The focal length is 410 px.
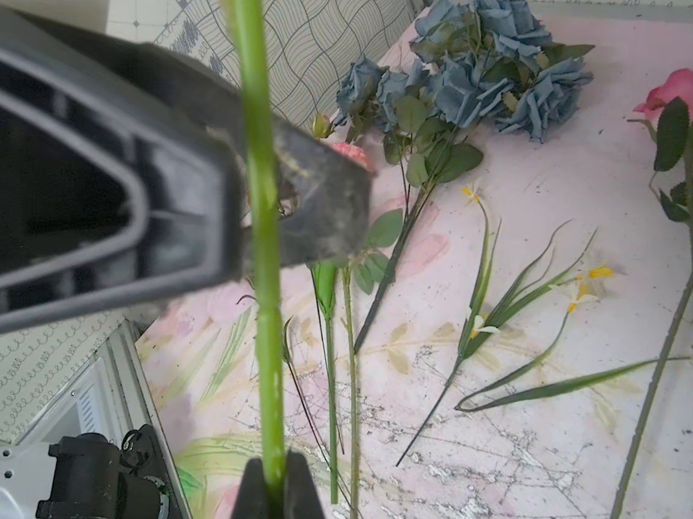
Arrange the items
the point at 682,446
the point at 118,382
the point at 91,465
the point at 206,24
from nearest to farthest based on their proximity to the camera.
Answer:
the point at 682,446 → the point at 91,465 → the point at 206,24 → the point at 118,382

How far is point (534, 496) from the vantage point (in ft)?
1.114

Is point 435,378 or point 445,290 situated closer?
point 435,378

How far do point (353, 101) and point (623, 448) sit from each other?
43.3 centimetres

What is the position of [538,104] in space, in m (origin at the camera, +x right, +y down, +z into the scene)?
(0.184, -0.145, 0.449)

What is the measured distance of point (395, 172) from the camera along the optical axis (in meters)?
0.551

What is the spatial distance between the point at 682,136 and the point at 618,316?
0.482 feet

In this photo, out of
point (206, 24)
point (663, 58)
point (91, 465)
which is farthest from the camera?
point (206, 24)

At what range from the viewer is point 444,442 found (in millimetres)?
379

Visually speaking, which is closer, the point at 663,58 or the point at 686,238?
the point at 686,238

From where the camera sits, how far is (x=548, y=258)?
418mm

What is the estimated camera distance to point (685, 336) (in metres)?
0.352

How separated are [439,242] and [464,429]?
0.179m

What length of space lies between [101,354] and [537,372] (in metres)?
0.629

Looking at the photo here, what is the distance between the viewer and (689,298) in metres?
0.364

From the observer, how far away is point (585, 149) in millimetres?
458

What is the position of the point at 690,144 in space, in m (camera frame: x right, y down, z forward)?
(0.275, -0.089, 0.397)

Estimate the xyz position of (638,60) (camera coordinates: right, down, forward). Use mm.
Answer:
(291, -192, 481)

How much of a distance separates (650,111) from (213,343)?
1.691ft

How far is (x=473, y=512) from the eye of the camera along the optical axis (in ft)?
1.141

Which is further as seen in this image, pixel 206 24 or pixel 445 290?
pixel 206 24

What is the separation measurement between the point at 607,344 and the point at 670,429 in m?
0.061

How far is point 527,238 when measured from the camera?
0.437m
